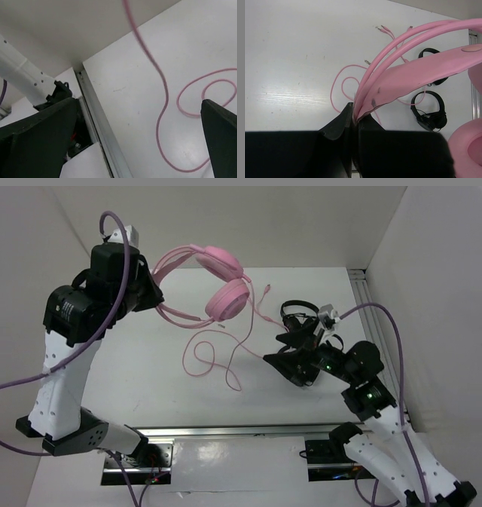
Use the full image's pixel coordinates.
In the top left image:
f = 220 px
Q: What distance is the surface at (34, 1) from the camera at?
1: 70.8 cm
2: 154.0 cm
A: 1: 70.8 cm
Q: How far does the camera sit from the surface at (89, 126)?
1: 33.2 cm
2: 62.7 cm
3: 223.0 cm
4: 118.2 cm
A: 2: 62.7 cm
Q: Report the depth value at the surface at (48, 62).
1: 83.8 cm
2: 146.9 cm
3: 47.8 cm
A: 1: 83.8 cm
